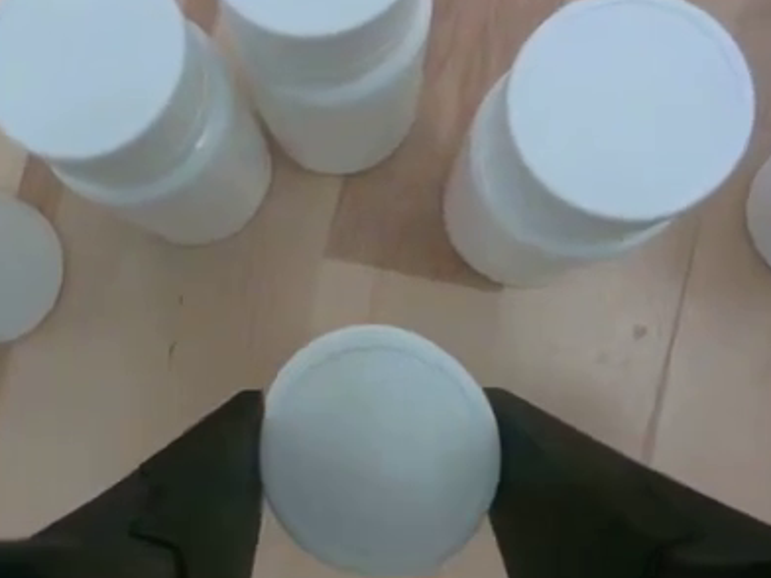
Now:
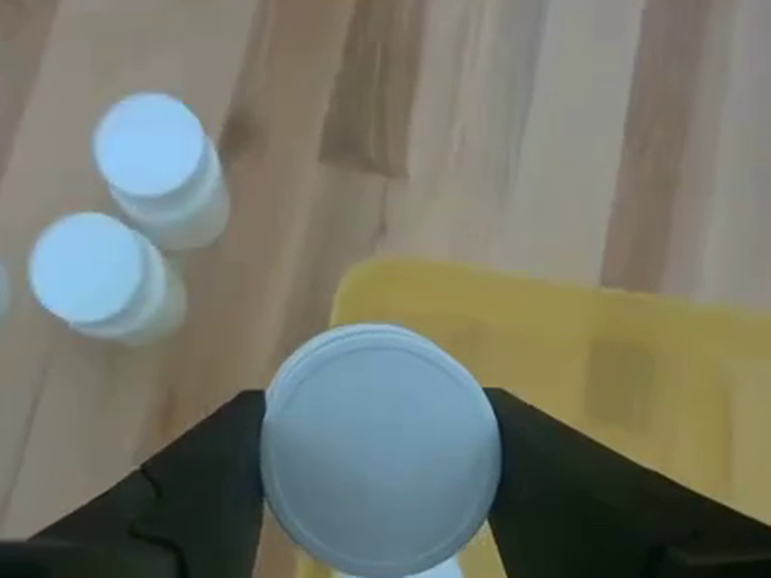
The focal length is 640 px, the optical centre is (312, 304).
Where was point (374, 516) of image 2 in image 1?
moved
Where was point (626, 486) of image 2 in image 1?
on the gripper
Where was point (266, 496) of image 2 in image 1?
on the gripper
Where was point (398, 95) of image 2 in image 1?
out of view
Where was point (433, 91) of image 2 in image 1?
out of view
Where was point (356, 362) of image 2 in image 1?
moved
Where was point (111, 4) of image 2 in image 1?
out of view
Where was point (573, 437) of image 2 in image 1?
on the gripper
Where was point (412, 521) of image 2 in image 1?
moved
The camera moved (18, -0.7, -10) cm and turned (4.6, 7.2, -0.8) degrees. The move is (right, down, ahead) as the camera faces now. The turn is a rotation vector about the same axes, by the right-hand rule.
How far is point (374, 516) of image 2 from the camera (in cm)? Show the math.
Same point in image 1: it moved, so can't triangulate
Depth ≈ 9.5 cm
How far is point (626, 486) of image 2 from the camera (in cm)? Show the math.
Same point in image 1: it moves with the camera, so can't triangulate
Depth ≈ 7.0 cm
